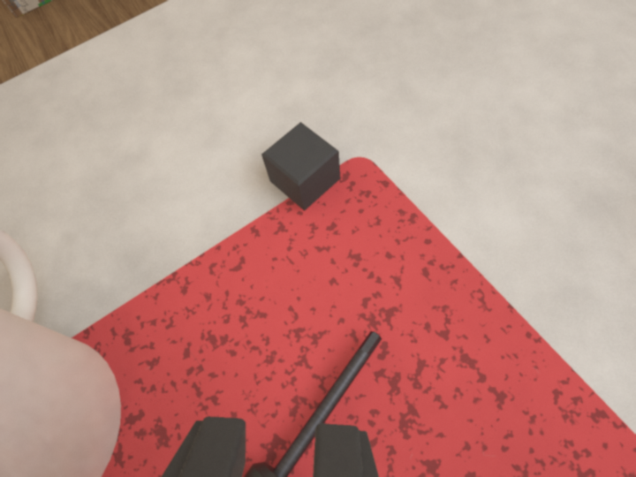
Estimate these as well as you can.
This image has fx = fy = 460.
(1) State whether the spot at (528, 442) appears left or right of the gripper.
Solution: right
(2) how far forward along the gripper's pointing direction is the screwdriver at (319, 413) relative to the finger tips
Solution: 8.0 centimeters
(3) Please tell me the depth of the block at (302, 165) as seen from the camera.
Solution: 22.8 centimeters
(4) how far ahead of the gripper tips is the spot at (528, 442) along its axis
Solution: 8.2 centimeters
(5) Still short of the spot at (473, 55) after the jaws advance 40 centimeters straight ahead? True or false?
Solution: false
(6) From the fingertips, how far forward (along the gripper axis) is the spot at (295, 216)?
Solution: 15.8 centimeters
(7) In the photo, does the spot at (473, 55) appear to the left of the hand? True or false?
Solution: false
